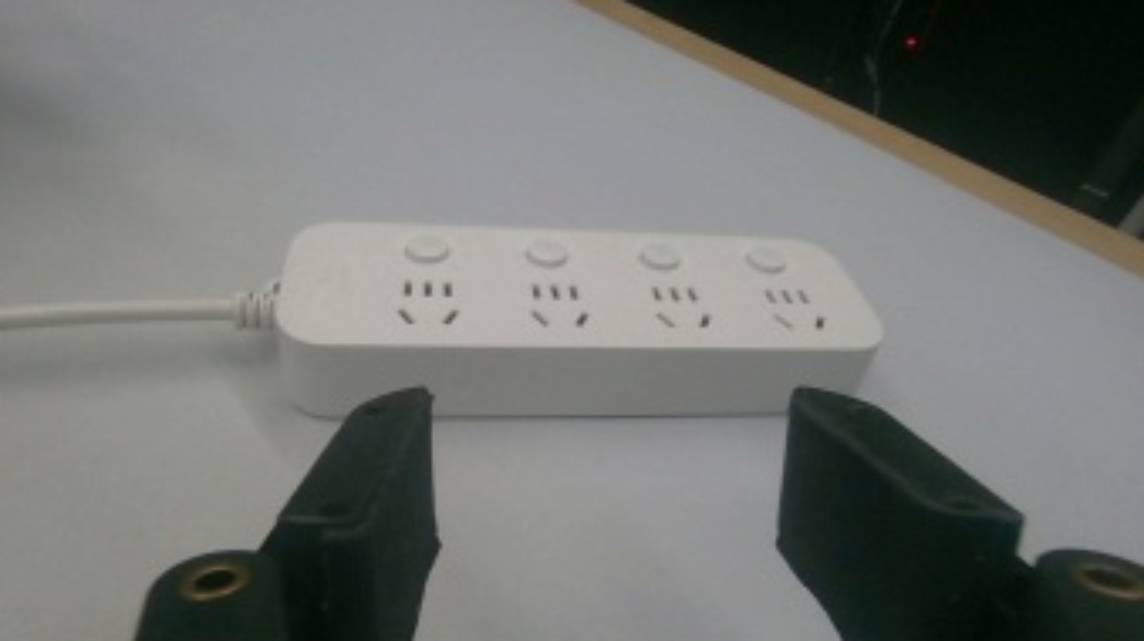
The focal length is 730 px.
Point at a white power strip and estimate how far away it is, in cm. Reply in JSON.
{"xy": [541, 322], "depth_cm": 22.7}
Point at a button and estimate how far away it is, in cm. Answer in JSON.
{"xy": [426, 251], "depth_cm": 24.6}
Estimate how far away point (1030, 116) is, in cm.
138.2
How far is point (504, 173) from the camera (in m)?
0.357
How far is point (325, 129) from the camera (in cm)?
36.9
